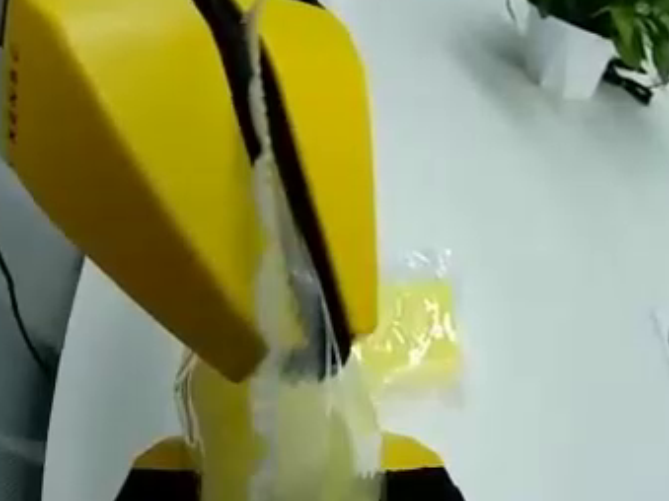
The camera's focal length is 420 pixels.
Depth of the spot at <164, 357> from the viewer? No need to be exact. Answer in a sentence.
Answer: Looking through the camera, the spot at <164, 357> is about 313 millimeters away.
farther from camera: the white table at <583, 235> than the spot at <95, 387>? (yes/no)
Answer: Yes
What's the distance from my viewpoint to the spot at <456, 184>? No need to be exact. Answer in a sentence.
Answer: The camera is separated from the spot at <456, 184> by 439 millimeters.
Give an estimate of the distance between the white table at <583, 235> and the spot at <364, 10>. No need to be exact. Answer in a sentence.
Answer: The distance of the white table at <583, 235> from the spot at <364, 10> is about 629 millimeters.
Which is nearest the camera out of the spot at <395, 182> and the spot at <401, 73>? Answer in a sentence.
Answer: Of the spot at <395, 182> and the spot at <401, 73>, the lower depth value goes to the spot at <395, 182>.
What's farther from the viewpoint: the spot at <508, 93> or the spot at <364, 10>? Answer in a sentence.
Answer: Seen from the camera, of the spot at <508, 93> and the spot at <364, 10> the further one is the spot at <364, 10>.
